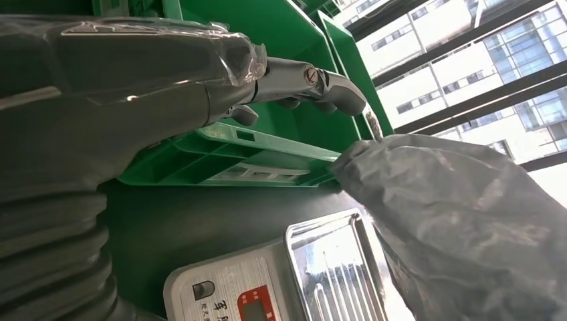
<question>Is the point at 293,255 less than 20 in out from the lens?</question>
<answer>Yes.</answer>
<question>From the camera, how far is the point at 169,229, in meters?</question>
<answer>0.27 m.</answer>
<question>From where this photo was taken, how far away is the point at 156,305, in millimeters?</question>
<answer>236 mm.</answer>
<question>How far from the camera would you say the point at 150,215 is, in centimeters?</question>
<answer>26 cm.</answer>
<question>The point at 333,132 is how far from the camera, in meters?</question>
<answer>0.54 m.</answer>
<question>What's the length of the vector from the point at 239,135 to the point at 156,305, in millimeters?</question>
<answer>156 mm.</answer>
